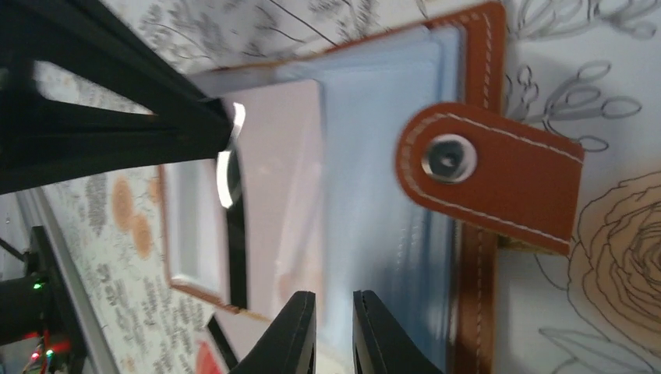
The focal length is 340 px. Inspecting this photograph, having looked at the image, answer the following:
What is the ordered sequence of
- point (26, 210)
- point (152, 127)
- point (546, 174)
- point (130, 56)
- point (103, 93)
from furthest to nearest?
point (26, 210), point (103, 93), point (152, 127), point (130, 56), point (546, 174)

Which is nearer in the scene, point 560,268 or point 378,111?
point 560,268

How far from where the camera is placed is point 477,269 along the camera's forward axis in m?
0.08

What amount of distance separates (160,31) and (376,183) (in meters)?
0.18

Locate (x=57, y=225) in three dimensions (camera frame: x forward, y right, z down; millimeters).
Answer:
(373, -310, 40)

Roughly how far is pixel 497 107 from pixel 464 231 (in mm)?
32

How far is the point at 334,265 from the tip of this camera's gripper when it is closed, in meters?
0.02

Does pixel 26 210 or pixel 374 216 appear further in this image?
pixel 26 210

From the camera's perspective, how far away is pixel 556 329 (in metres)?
0.08

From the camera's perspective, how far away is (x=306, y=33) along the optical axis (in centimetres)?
12.6

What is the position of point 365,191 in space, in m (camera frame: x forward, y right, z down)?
(0.104, 0.010, 0.000)

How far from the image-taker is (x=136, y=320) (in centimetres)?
23.7

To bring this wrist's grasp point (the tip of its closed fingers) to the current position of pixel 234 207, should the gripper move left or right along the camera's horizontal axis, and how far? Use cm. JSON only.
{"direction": "left", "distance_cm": 4.1}

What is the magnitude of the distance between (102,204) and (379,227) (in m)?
0.27

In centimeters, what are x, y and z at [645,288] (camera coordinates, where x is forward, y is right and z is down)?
(6.8, 6.4, 2.0)

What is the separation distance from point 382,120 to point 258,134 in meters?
0.05

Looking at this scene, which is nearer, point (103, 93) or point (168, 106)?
point (168, 106)

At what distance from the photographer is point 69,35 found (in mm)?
81

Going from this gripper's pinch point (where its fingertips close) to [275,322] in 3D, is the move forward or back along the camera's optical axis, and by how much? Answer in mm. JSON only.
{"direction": "back", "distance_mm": 23}

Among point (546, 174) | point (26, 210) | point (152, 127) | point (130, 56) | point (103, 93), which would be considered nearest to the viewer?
point (546, 174)

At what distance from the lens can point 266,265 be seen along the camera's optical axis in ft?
0.42

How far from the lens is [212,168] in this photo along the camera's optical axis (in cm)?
13.8

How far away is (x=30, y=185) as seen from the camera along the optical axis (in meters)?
0.10

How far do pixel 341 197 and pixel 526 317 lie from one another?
60 mm

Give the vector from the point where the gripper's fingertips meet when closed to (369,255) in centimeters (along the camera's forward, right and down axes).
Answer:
(0.8, 1.0, -1.4)

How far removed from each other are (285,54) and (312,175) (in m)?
0.05

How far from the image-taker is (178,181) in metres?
0.15
